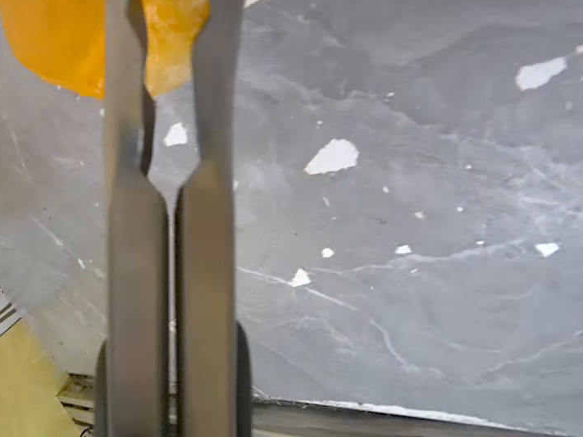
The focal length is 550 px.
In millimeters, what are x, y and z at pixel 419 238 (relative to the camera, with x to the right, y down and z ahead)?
(45, 8, 226)

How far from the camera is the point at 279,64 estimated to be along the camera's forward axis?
0.220 meters

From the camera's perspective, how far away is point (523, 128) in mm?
185

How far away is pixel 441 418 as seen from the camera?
0.891 feet

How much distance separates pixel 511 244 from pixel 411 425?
0.119 m

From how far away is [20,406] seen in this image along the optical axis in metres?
0.689

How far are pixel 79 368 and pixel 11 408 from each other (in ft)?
0.601

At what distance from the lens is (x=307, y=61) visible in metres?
0.213

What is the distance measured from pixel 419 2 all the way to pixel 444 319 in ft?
0.380

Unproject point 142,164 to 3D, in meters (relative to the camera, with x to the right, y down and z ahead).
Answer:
(-0.019, -0.006, 0.067)

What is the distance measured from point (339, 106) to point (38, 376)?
2.193 feet

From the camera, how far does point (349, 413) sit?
0.313m

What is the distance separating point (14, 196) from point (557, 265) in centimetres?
40.4

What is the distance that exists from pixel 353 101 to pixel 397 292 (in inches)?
3.14

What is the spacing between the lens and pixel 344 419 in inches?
12.52

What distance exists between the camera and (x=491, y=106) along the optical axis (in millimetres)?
187

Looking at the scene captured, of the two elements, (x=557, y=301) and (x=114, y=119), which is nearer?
(x=114, y=119)

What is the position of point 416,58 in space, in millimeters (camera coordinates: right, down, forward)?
(36, -46, 191)

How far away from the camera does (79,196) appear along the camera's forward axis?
0.370 m
